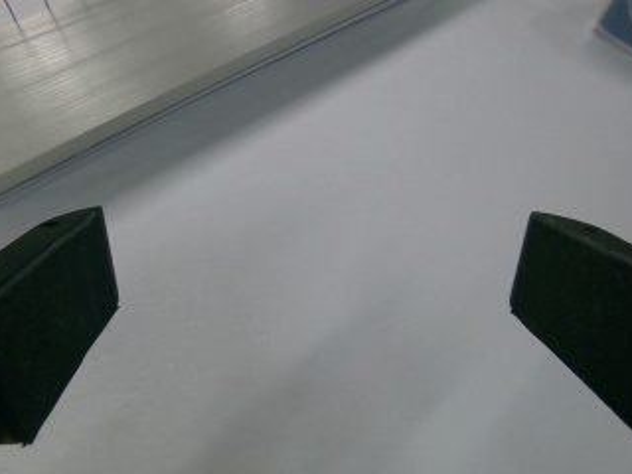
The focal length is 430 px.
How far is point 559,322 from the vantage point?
0.087 metres

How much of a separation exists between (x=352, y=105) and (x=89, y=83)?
0.156m

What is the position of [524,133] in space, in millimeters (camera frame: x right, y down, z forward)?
(116, -58, 247)

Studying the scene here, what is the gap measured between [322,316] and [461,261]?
6.7cm

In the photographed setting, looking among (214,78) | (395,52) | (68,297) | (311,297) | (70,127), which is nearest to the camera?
(68,297)

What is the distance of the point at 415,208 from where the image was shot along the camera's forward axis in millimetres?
211

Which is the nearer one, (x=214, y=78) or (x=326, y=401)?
(x=326, y=401)

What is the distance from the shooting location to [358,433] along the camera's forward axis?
14.8 cm

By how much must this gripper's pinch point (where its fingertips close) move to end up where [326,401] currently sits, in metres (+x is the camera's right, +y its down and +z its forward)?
(0.003, 0.051, 0.040)

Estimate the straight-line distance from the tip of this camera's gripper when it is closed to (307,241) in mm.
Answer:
83

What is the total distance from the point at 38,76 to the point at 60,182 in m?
0.086

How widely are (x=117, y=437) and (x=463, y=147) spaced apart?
0.697 ft

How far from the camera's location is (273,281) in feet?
0.600

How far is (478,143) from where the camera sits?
24.1 cm

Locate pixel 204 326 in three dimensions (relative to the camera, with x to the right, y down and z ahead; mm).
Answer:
(-45, 36, 169)

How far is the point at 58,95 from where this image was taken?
235mm

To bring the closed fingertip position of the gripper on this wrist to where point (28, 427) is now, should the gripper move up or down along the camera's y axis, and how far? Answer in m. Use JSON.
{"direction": "down", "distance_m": 0.022}

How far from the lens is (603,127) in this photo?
0.252 meters

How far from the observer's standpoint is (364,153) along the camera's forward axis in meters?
0.234

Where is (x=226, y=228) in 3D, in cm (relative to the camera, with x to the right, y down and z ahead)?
(-4.3, -0.4, 20.0)

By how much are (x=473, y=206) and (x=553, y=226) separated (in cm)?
13.0

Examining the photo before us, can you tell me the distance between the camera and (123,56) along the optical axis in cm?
26.2

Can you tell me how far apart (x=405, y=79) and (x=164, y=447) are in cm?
24.3

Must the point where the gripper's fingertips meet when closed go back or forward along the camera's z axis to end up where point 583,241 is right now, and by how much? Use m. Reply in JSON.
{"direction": "back", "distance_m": 0.033}

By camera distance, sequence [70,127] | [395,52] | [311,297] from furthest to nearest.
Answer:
[395,52]
[70,127]
[311,297]

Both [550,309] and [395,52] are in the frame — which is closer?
[550,309]

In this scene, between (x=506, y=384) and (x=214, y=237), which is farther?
(x=214, y=237)
